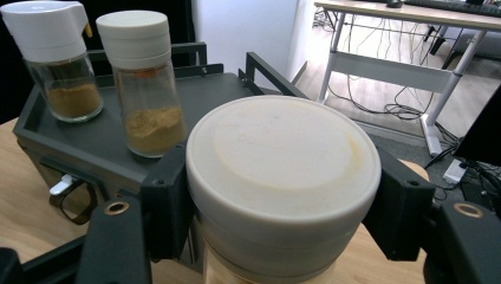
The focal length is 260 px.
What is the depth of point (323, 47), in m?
3.140
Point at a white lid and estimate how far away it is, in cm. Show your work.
Pixel: (135, 36)
Edge pixels: (103, 43), (169, 35)
Size in the image = sqrt((169 - 103)^2 + (43 - 35)^2) = 66 px
Real size: about 5.1 cm
Depth = focal length * real size / size in the image = 260 * 5.1 / 66 = 20.1 cm
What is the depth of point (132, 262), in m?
0.050
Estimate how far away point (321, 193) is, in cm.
6.6
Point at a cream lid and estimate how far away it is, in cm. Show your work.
Pixel: (282, 157)
Edge pixels: (187, 159), (378, 159)
Size in the image = 378 - 187 = 191 px
Real size: about 5.7 cm
Depth = focal length * real size / size in the image = 260 * 5.7 / 191 = 7.8 cm
